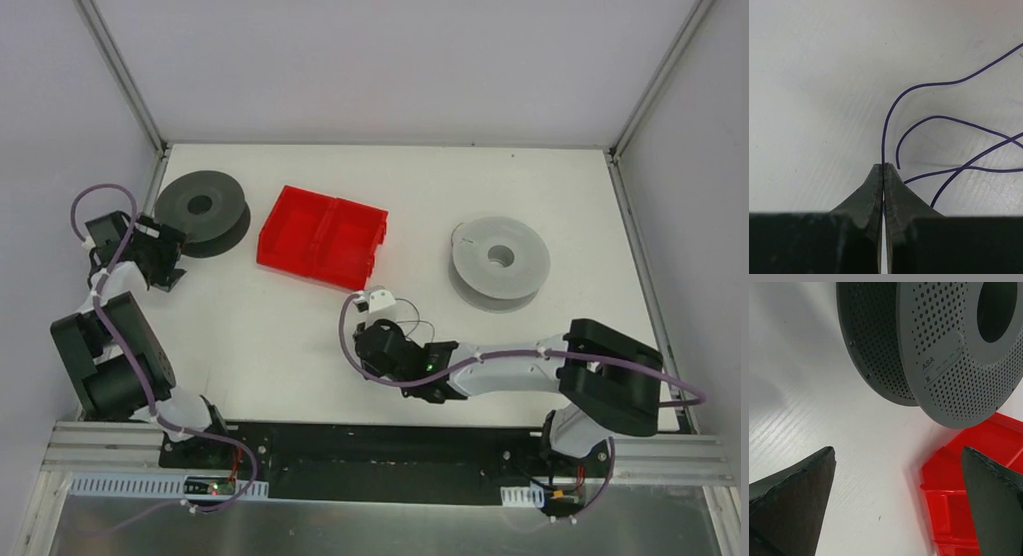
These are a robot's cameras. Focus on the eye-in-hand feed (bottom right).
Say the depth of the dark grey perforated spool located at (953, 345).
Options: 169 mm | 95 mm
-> 169 mm
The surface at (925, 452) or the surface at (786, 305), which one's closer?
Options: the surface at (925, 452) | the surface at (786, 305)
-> the surface at (786, 305)
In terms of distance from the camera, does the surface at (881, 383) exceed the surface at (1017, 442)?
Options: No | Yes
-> No
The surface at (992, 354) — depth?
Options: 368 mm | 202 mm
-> 202 mm
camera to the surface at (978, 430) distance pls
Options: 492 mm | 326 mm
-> 326 mm
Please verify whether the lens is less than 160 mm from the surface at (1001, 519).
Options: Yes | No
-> Yes
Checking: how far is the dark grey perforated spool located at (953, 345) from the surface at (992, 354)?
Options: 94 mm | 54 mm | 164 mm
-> 54 mm
